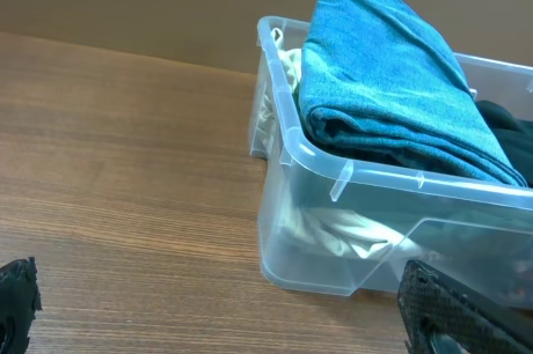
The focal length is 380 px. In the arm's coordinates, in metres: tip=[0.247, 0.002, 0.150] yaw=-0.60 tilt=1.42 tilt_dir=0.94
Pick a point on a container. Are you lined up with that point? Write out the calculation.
Container: at (502, 234)
Where the gripper would land if it went straight down: below the picture
Offset right in the picture ≈ 0.201 m
Offset up in the picture ≈ 0.108 m
Picture right, in the arm's axes = (cos(yaw), sin(yaw)) = (cos(-0.60), sin(-0.60)) = (0.825, -0.565)
Picture up, in the arm's axes = (-sin(yaw), cos(yaw)) = (0.565, 0.825)
Move = offset right × picture right + offset up × picture up = 0.201 × (0.825, -0.565) + 0.108 × (0.565, 0.825) = (0.227, -0.024) m
New position = tip + move = (0.247, 0.002) + (0.227, -0.024) = (0.474, -0.022) m
Length of the move = √(0.227² + (-0.024)²) = 0.228 m
Lined up (within 0.02 m)? 0.228 ≥ 0.02, so no
